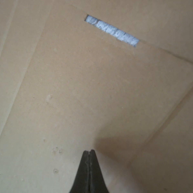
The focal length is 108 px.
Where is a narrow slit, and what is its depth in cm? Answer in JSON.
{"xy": [112, 30], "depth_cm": 10.1}
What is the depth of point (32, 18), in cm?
13.8
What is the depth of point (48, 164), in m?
0.133
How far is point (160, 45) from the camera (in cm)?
8.7
